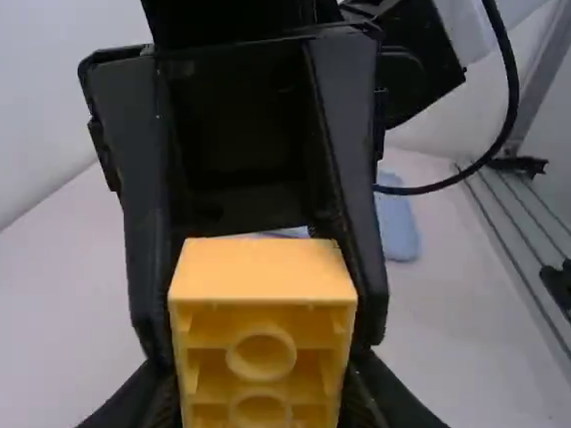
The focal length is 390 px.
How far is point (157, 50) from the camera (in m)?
0.121
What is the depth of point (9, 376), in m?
0.329
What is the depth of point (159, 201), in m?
0.080
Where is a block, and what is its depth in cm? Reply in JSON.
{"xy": [262, 330], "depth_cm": 6.7}
